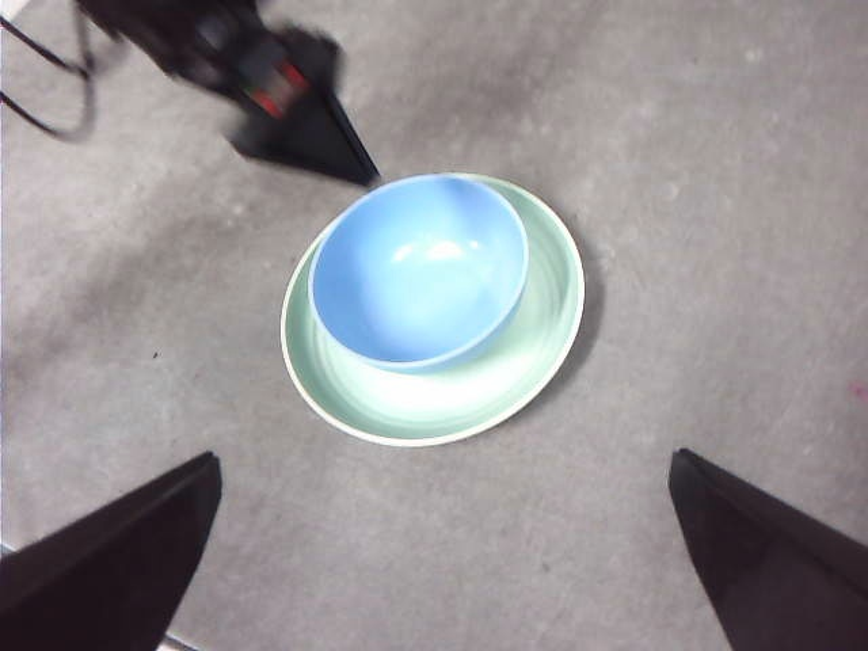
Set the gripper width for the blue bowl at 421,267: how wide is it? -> 5.2 in
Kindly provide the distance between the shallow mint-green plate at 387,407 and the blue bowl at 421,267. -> 4.1 in
